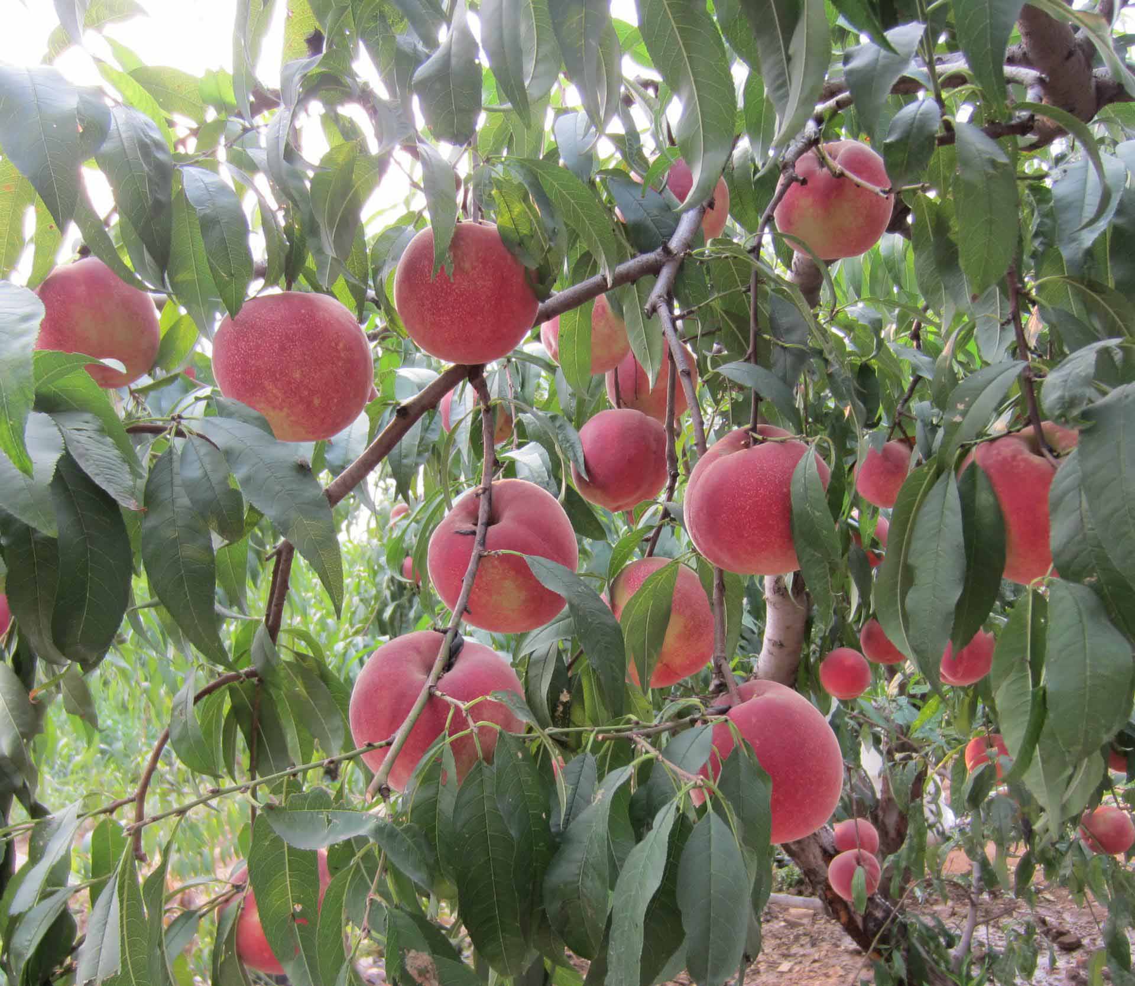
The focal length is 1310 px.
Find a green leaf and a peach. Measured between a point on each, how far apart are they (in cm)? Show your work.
Green leaf: pixel (87, 566), depth ≈ 51.8 cm
Peach: pixel (403, 689), depth ≈ 65.5 cm
Difference in the image plane ≈ 12.8 cm
Depth difference = 65.5 - 51.8 = 13.7 cm
Straight-line distance = √(difference in the image plane² + depth difference²) = √(12.8² + 13.7²) = 18.7 cm
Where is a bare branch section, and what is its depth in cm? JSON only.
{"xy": [462, 594], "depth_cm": 61.0}
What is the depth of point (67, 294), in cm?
66.2
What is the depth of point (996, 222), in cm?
55.3
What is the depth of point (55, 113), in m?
0.500
